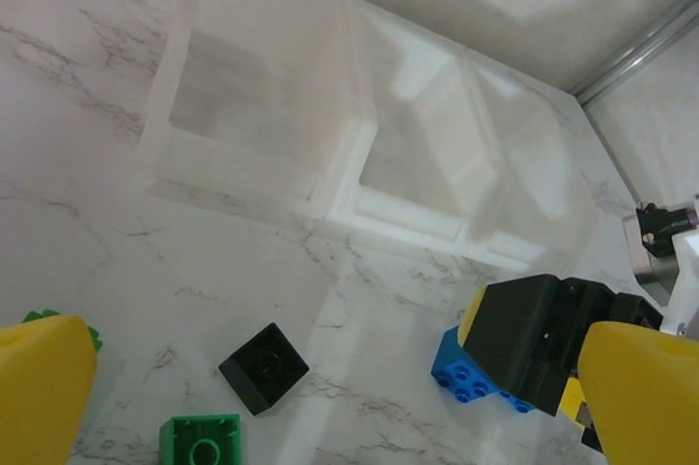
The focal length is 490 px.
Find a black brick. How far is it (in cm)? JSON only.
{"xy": [263, 367], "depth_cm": 24.5}
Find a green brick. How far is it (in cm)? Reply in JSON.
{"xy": [199, 456], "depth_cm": 21.1}
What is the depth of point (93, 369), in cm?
9.8
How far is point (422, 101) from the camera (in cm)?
44.1
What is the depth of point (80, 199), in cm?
26.6
